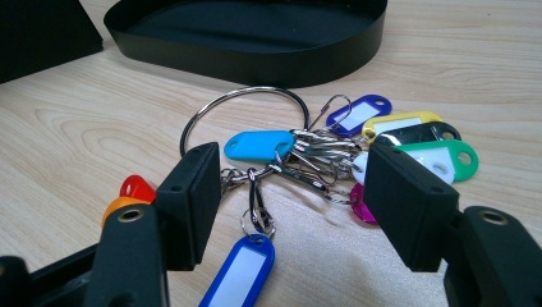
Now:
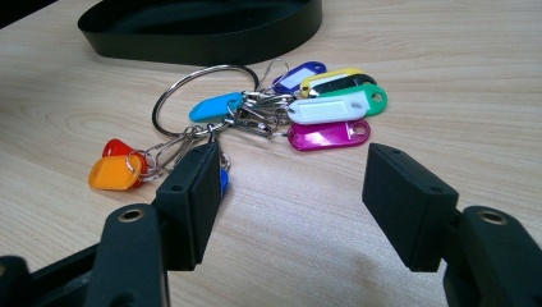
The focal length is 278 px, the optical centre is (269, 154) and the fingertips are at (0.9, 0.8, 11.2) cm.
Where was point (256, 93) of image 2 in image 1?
[308, 134]
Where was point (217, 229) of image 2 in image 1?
out of view
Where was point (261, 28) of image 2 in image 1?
[315, 50]
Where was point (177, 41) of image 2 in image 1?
[213, 53]
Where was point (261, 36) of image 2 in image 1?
[314, 58]
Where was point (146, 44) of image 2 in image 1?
[177, 51]
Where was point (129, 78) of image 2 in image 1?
[156, 89]
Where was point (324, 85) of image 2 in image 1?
[393, 131]
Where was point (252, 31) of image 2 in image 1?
[304, 52]
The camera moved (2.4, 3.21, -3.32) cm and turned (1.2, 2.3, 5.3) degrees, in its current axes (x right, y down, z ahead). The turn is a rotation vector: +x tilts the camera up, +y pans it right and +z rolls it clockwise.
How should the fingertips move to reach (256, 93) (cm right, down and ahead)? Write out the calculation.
Match in image 1: (308, 134)
Lens distortion: small
Without the rotation = (308, 134) rotated by (-1.2, -2.3, -5.3) degrees = (295, 137)
Parallax in y = 137 - 93 = 44 px
Pixels from centre = 137 - 154 = -17 px
Depth = (focal length * move down - pixels from centre * move ahead) / parallax = (278 * 3.21 - (-17) * (-3.32)) / 44 = (892.38 - 56.44) / 44 = 835.94 / 44 = 19.0 cm
Right of the camera = (x - centre x) * depth / focal length = (256 - 269) * 19.0 / 278 = -0.9 cm
Down from the camera = (y - centre y) * depth / focal length = (93 - 154) * 19.0 / 278 = -4.2 cm
From the fingertips = (right, down, depth) - fingertips = (-0.9, -4.2, 19.0) - (0.9, 0.8, 11.2) = (-1.8, -5.0, 7.8) cm
Is that point where the fingertips would close? no
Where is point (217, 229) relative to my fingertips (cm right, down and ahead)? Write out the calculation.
Match in image 1: out of view, so can't triangulate
Estimated depth ~ 13.9 cm
Right of the camera = (x - centre x) * depth / focal length = (217 - 269) * 13.9 / 278 = -2.6 cm
Down from the camera = (y - centre y) * depth / focal length = (229 - 154) * 13.9 / 278 = 3.8 cm
From the fingertips = (right, down, depth) - fingertips = (-2.6, 3.8, 13.9) - (0.9, 0.8, 11.2) = (-3.5, 3.0, 2.7) cm
Is that point where the fingertips would close? no
